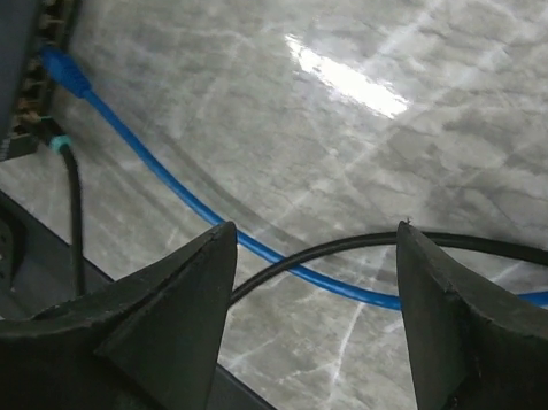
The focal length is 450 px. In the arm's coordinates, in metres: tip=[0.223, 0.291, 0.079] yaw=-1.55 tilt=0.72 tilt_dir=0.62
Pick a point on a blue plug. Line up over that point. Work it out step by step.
Blue plug: at (61, 66)
Where the gripper would land: (382, 180)
Gap right in the image: about -0.179 m
Gap up in the image: about 0.047 m
Image right, in the arm's axes = (cos(yaw), sin(yaw)) = (cos(-1.55), sin(-1.55)) = (0.021, -1.000)
Image up, in the arm's axes = (-sin(yaw), cos(yaw)) = (1.000, 0.021)
Move = gap right * image right + gap up * image up = -0.179 * (0.021, -1.000) + 0.047 * (1.000, 0.021) = (0.043, 0.180) m
Target = tip + move = (0.223, 0.291) + (0.043, 0.180) = (0.266, 0.471) m
Length of the move = sqrt(0.043^2 + 0.180^2) = 0.185 m
Lined up before moving (within 0.02 m)? 0.185 >= 0.02, so no
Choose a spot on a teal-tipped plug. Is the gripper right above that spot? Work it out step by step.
Teal-tipped plug: at (55, 142)
Where the gripper would land: (382, 180)
Gap right in the image: about -0.198 m
Gap up in the image: about 0.002 m
Image right, in the arm's axes = (cos(yaw), sin(yaw)) = (cos(-1.55), sin(-1.55)) = (0.021, -1.000)
Image up, in the arm's axes = (-sin(yaw), cos(yaw)) = (1.000, 0.021)
Move = gap right * image right + gap up * image up = -0.198 * (0.021, -1.000) + 0.002 * (1.000, 0.021) = (-0.002, 0.198) m
Target = tip + move = (0.223, 0.291) + (-0.002, 0.198) = (0.221, 0.489) m
Length of the move = sqrt((-0.002)^2 + 0.198^2) = 0.198 m
Lined up (within 0.02 m)? 0.198 >= 0.02, so no
